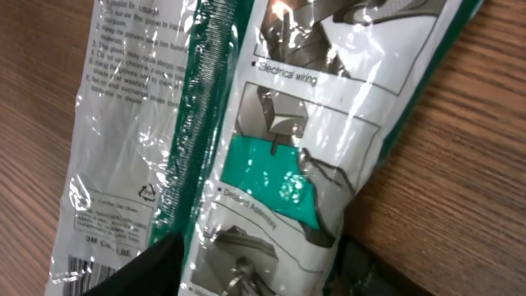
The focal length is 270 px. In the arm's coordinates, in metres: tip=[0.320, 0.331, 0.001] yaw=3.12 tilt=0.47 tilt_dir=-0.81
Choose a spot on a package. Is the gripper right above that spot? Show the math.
Package: at (288, 165)
Where the gripper would land: (259, 245)
Offset right in the image ≈ 0.012 m
Offset up in the image ≈ 0.030 m
Image right, in the arm's axes = (cos(yaw), sin(yaw)) = (cos(3.12), sin(3.12)) = (-1.000, 0.022)
Image up, in the arm's axes = (-sin(yaw), cos(yaw)) = (-0.022, -1.000)
Move = offset right * image right + offset up * image up = 0.012 * (-1.000, 0.022) + 0.030 * (-0.022, -1.000) = (-0.013, -0.030) m
Goal = tip + move = (0.320, 0.331) + (-0.013, -0.030) = (0.307, 0.301) m
Distance to move = sqrt((-0.013)^2 + (-0.030)^2) = 0.033 m
Lined up (within 0.02 m)? 0.033 >= 0.02, so no
